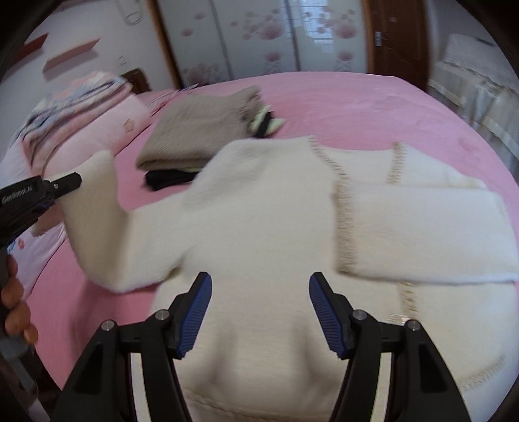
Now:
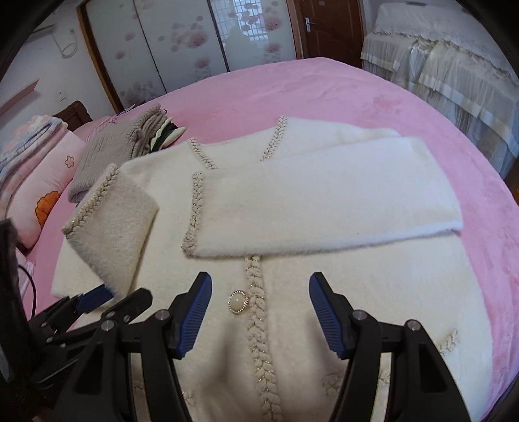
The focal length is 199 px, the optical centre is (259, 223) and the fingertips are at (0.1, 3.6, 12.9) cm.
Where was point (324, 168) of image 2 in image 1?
[443, 207]
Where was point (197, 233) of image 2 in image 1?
[354, 250]
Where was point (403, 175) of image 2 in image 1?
[491, 227]
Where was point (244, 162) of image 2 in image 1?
[375, 180]
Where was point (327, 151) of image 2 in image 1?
[442, 190]
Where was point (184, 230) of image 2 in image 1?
[328, 241]
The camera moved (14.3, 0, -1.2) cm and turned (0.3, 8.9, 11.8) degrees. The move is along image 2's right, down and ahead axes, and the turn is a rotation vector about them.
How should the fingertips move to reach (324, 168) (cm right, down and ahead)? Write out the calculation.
Same point in image 1: (443, 207)
Lens distortion: too large to triangulate
Depth by eye ≈ 25.4 cm
Right of the camera ≈ 8.8 cm
Down from the camera ≈ -7.5 cm
Offset = (right, down, depth) - fingertips = (8.8, -7.5, 25.4) - (0.1, 3.6, 12.9) = (8.7, -11.1, 12.5) cm
Between the fingers? no
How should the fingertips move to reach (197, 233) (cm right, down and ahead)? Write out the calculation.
Same point in image 1: (354, 250)
Lens distortion: small
Corrected for the turn = (354, 250) rotated by (-0.3, -8.9, -11.8) degrees = (322, 234)
Parallax in x = 322 - 197 = 125 px
Pixels from centre = 322 - 259 = 63 px
Depth = (focal length · move right - pixels from centre · move ahead) / parallax = (199 · 14.3 - 63 · (-1.2)) / 125 = (2845.7 - (-75.6)) / 125 = 2921.3 / 125 = 23.4 cm
Right of the camera ≈ -7.7 cm
Down from the camera ≈ 1.2 cm
Offset = (right, down, depth) - fingertips = (-7.7, 1.2, 23.4) - (0.1, 3.6, 12.9) = (-7.8, -2.4, 10.5) cm
Between the fingers? no
